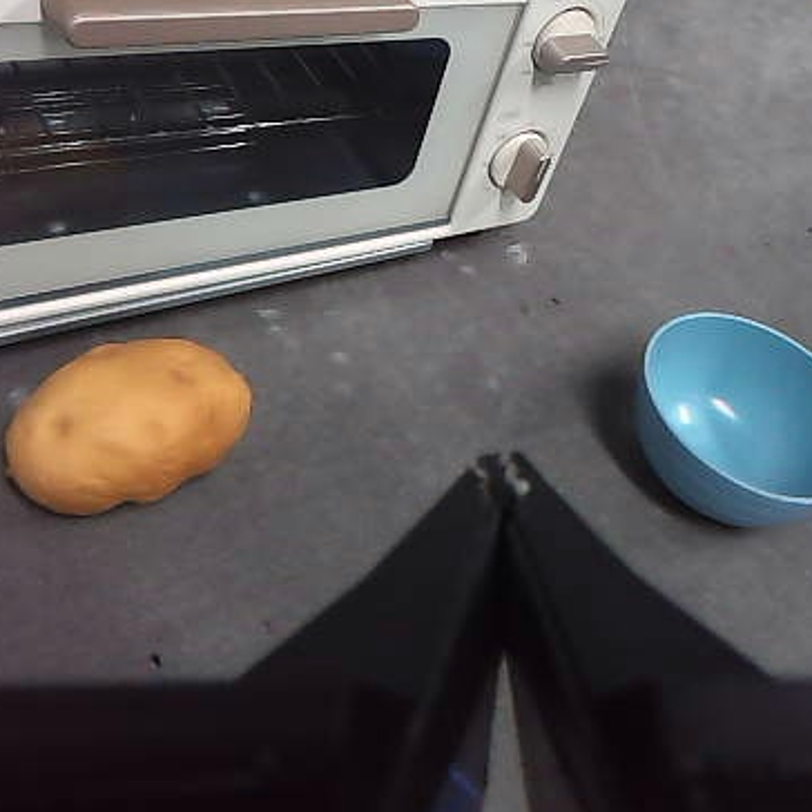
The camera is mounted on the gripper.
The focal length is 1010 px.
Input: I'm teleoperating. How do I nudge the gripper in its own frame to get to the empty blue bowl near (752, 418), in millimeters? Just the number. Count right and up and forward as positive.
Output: [136, -191, 384]
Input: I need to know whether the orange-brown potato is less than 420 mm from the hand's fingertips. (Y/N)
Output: Y
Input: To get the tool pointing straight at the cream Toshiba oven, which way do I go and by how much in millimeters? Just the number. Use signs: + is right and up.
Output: [-130, 5]
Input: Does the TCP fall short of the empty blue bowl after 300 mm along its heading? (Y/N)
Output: Y
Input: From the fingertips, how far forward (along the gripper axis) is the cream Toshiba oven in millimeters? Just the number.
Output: 300
